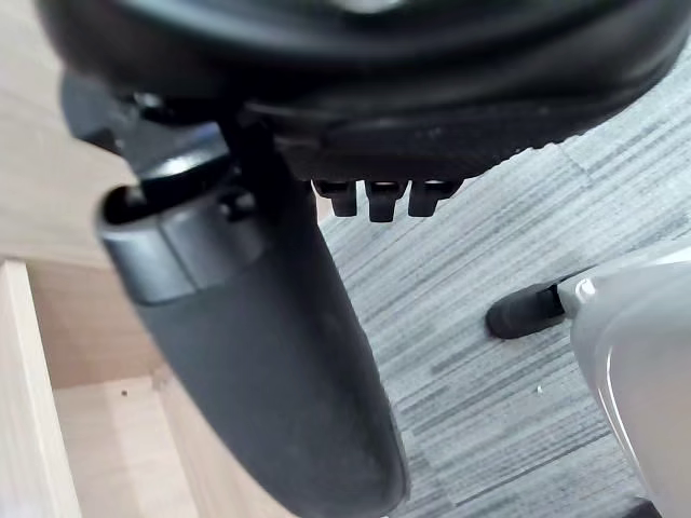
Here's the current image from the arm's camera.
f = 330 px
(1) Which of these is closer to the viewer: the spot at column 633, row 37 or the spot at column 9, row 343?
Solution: spot at column 633, row 37
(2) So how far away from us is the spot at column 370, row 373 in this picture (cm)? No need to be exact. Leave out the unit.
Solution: 7
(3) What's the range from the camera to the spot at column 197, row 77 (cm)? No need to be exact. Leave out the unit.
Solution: 4
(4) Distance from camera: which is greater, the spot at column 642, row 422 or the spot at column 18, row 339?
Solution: spot at column 18, row 339
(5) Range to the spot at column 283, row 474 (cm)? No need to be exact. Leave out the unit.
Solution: 6
